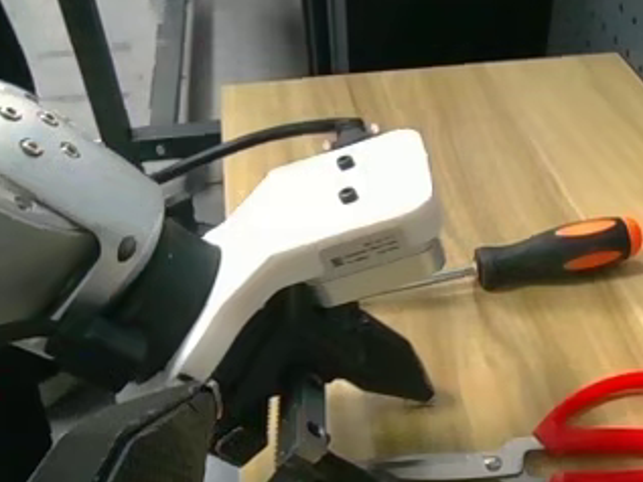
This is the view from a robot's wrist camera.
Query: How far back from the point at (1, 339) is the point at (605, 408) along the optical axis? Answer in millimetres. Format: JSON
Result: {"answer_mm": 92}
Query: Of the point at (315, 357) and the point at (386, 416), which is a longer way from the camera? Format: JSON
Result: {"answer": "point at (386, 416)"}
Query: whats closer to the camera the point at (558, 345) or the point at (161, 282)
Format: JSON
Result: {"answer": "point at (161, 282)"}
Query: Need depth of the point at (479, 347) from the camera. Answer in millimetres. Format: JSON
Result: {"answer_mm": 359}
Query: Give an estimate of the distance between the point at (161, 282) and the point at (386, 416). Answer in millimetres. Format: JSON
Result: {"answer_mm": 130}
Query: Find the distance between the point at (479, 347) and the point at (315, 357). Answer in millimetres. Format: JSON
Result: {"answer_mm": 127}
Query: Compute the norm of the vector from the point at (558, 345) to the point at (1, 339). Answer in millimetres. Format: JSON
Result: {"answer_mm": 234}
